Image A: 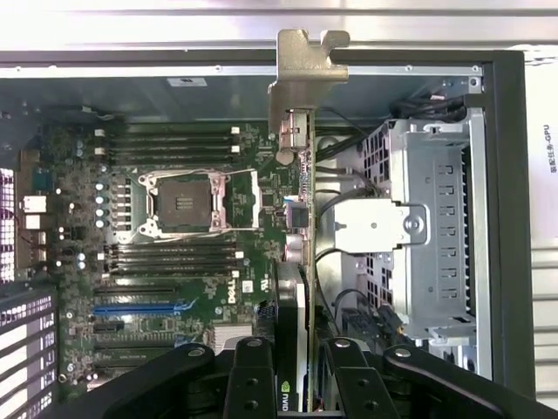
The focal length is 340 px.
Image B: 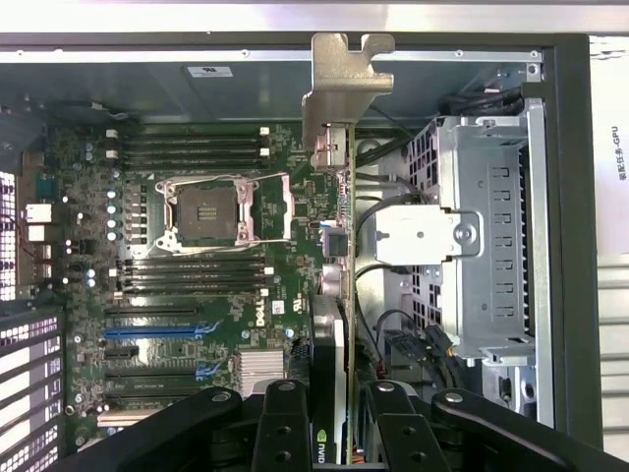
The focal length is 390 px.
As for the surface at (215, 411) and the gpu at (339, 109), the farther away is the gpu at (339, 109).
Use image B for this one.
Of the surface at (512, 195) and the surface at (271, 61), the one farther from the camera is the surface at (512, 195).
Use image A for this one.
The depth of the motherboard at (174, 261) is 0.38 metres.
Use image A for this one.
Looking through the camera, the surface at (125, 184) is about 0.38 metres away.
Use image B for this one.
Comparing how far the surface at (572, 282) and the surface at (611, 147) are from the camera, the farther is the surface at (611, 147).
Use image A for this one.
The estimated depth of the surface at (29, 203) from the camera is 0.35 metres.
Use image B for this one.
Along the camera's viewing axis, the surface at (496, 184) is 0.31 metres out.
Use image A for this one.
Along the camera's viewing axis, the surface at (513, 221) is 0.25 metres out.
